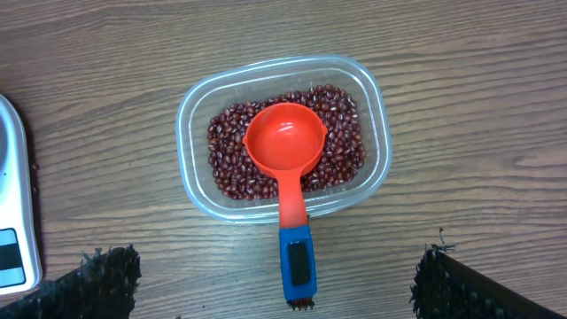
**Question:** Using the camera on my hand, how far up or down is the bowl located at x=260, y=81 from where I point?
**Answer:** Up 3.2 cm.

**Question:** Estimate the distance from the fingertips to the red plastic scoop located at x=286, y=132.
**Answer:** 16.9 cm.

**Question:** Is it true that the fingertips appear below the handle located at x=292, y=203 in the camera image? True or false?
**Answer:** True.

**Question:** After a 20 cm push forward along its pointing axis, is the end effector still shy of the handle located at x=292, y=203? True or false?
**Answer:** False.

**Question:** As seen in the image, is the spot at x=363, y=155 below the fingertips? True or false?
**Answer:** False.

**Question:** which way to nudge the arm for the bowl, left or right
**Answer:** Left.

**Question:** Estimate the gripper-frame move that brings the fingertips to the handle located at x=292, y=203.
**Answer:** Right 0.8 cm, down 4.4 cm, forward 10.2 cm.

